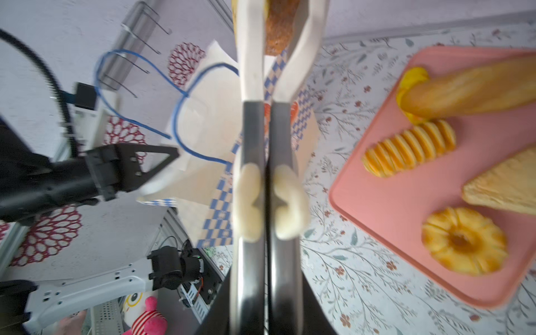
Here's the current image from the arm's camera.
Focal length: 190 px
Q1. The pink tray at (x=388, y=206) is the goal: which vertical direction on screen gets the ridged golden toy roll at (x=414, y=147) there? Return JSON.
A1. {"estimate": "down"}

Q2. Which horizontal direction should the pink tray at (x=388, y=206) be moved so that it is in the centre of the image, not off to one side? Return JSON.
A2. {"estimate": "left"}

